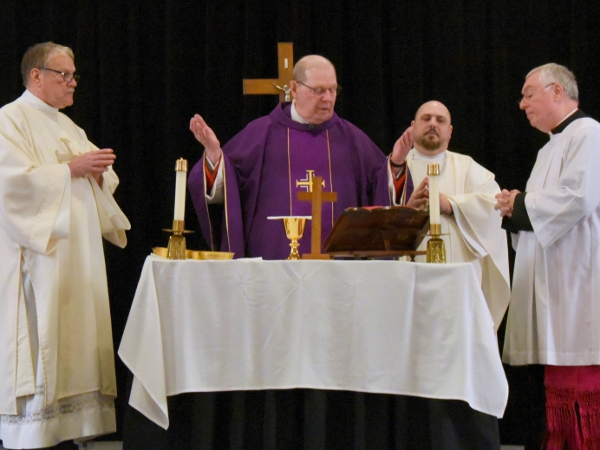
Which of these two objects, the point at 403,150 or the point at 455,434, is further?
the point at 403,150

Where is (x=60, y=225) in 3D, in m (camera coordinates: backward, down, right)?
(-4.43, 0.00, -1.20)

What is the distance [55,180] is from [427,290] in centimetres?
201

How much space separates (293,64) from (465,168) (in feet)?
4.20

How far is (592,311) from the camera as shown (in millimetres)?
4437

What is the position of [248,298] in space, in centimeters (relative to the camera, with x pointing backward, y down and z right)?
(-367, 30, -21)

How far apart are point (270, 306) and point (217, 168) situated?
1033 millimetres

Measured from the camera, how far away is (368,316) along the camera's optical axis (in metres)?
3.66

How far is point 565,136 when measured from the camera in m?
4.64

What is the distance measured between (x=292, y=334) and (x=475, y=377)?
2.49 ft

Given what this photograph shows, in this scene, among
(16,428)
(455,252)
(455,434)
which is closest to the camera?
(455,434)

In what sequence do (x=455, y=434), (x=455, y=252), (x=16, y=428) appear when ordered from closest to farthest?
(x=455, y=434), (x=16, y=428), (x=455, y=252)

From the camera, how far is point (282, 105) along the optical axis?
5008 millimetres

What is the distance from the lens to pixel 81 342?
4.55m

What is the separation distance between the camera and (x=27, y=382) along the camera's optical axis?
4.35 metres

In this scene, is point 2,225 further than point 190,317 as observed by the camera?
Yes

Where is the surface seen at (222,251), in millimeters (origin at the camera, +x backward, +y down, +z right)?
(-4495, 132, -393)

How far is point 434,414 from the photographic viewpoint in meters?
3.61

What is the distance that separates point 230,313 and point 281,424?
51cm

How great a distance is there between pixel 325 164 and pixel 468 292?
1.41 metres

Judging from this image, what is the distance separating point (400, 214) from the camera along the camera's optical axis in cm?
374

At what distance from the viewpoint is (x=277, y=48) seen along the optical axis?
580 centimetres

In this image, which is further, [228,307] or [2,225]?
[2,225]
